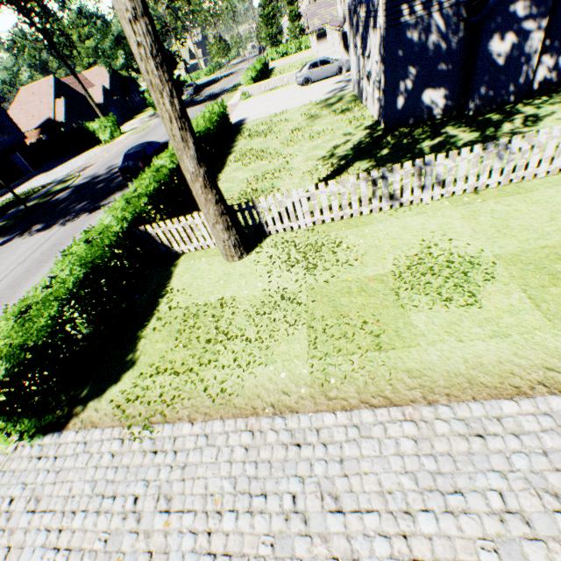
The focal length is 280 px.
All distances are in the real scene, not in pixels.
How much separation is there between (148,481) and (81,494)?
3.94 ft

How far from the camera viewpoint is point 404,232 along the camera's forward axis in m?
7.19

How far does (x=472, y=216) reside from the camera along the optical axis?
273 inches

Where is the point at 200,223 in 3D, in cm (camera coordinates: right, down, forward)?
(-244, -175, 853)

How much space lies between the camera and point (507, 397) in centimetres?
399

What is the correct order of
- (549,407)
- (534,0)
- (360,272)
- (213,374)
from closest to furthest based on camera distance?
1. (549,407)
2. (213,374)
3. (360,272)
4. (534,0)

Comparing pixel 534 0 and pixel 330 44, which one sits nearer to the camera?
pixel 534 0

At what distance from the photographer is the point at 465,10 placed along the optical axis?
979cm

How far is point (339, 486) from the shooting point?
3.77 meters

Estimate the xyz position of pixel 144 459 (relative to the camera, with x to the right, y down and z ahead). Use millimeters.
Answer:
(-2308, 3036, 4750)

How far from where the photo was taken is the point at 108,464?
4.86 m

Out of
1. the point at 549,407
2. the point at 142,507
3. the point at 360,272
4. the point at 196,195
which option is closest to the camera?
the point at 549,407

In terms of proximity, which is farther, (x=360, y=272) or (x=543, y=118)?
(x=543, y=118)

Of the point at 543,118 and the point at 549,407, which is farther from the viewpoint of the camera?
the point at 543,118

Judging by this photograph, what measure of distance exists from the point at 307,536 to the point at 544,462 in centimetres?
304

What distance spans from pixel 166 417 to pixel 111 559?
1.88 m

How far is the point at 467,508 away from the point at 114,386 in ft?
21.2

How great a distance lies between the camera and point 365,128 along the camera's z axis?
1350cm

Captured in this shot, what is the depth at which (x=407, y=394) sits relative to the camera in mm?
4375

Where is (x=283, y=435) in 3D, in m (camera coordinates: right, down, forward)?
(0.05, 2.45, 4.43)

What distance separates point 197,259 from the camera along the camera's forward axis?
894 centimetres

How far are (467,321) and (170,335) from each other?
6274 mm

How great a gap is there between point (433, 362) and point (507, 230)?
3952 mm
